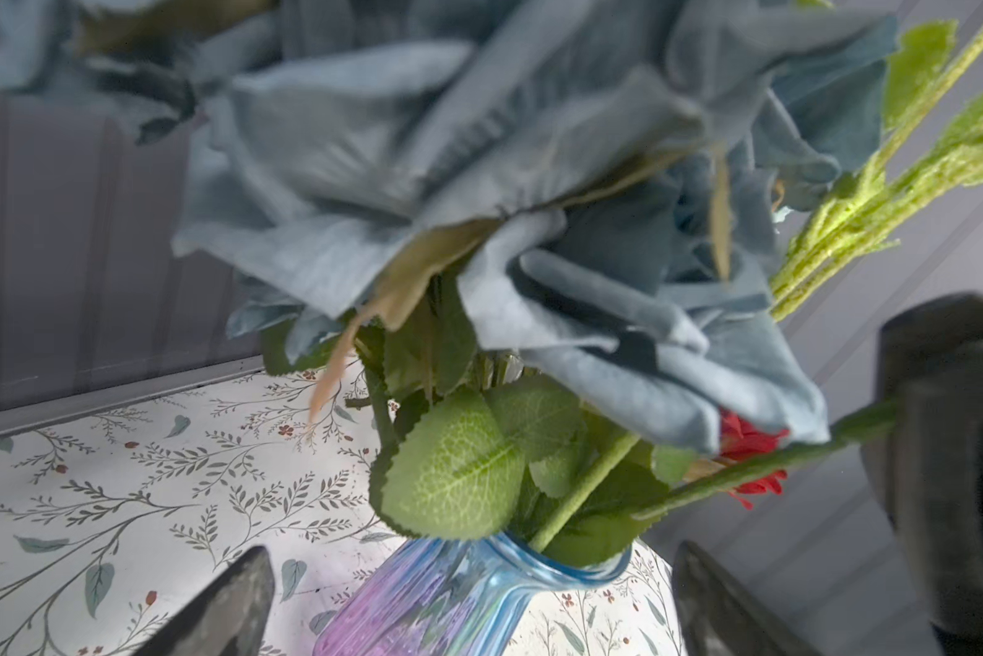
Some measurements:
### Suppose the vase were placed in the broad leaf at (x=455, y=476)'s spot. Would it appear smaller in the camera image than it does now?
no

### A time-of-flight sensor at the camera times light round trips. Which gives the longer round trip: the vase or the broad leaf?
the vase

